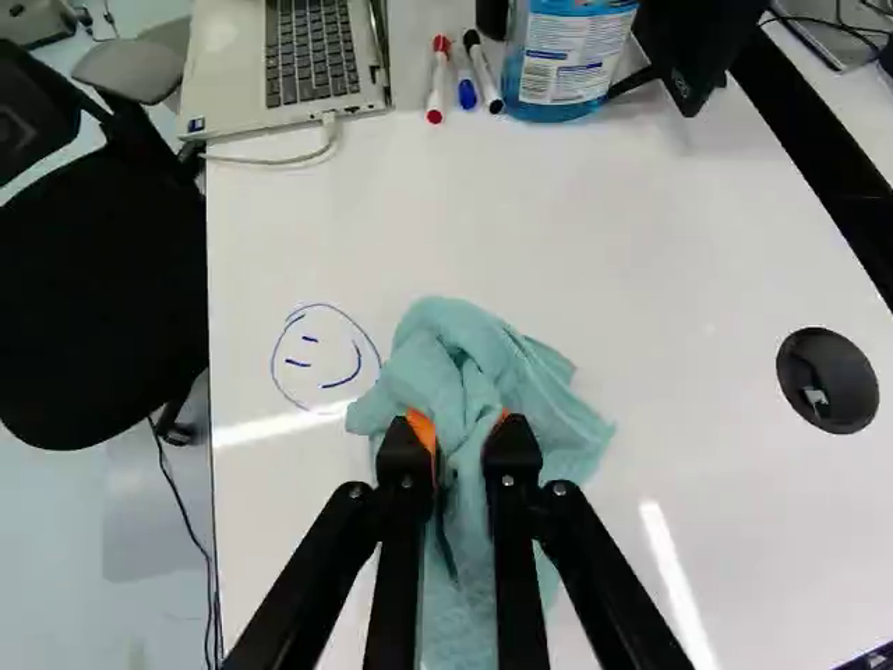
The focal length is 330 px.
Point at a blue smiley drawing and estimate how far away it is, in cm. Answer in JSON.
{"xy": [328, 360], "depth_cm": 27.6}
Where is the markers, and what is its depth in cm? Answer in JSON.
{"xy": [463, 77], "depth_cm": 36.2}
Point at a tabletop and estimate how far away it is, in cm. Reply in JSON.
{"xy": [628, 237], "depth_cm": 31.0}
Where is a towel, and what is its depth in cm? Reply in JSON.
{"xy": [489, 342], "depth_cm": 15.6}
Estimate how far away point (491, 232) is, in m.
0.313
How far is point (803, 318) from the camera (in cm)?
28.5
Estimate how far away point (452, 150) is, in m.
0.343
